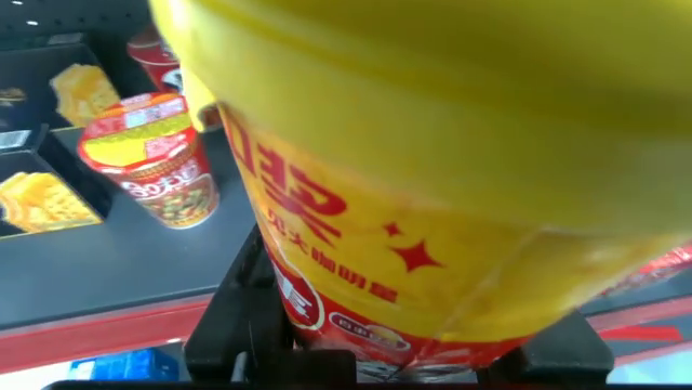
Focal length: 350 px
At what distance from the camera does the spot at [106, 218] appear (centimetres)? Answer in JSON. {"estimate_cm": 35.3}
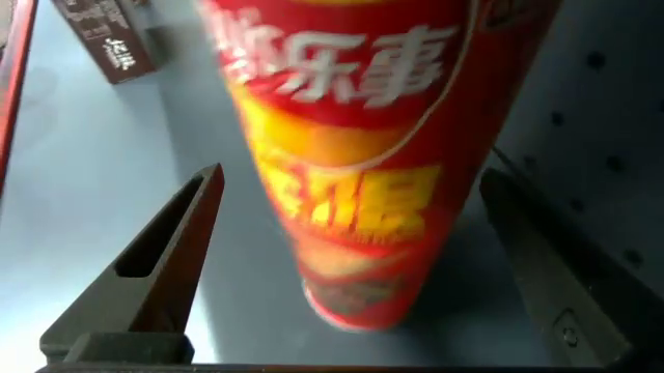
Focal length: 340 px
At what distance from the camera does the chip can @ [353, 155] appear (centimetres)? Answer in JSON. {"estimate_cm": 6.8}
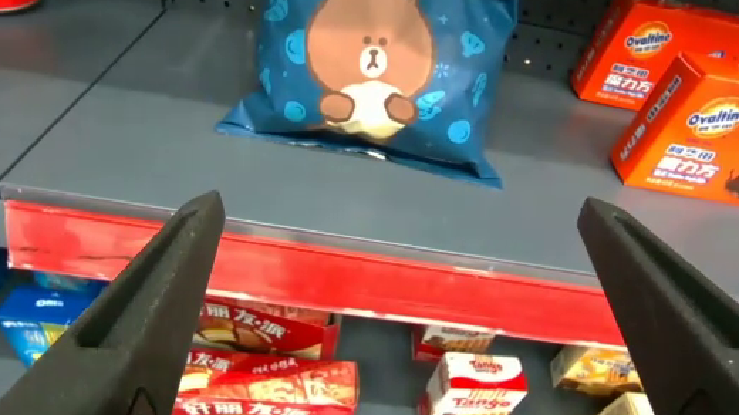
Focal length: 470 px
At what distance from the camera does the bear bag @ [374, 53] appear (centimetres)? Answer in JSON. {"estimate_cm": 31.5}
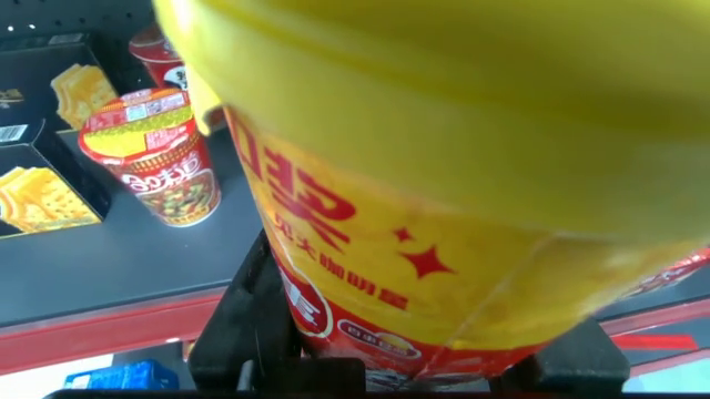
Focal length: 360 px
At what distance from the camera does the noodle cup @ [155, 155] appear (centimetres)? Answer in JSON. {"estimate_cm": 26.8}
